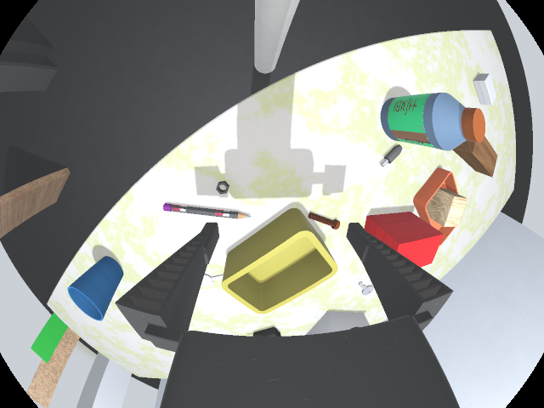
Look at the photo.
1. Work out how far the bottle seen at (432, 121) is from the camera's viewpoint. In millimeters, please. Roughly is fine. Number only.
118
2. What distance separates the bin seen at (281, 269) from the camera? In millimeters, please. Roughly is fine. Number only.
260
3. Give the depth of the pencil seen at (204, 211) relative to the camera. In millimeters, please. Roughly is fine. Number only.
213
